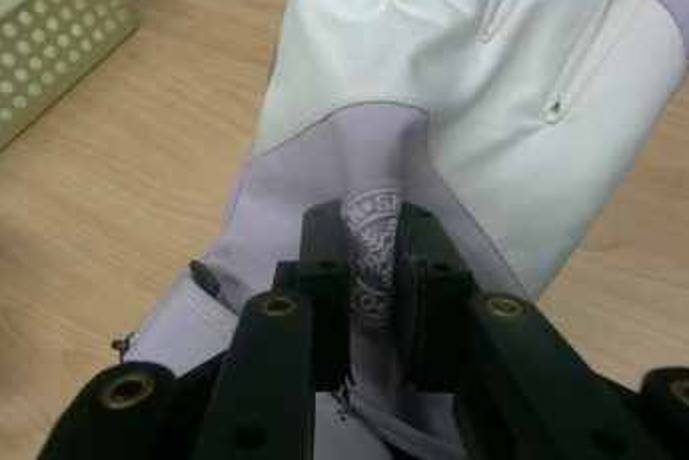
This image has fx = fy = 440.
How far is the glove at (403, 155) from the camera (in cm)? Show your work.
Actual span ≈ 9.6 cm
Edge pixels: (268, 94), (581, 237)
Apparent span = √((581 − 268)² + (237 − 94)²) = 344 px
Depth = focal length × actual span / apparent span = 440 × 9.6 / 344 = 12.3 cm
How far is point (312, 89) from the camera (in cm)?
10.7
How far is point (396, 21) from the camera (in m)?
0.11
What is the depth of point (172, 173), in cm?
32.7
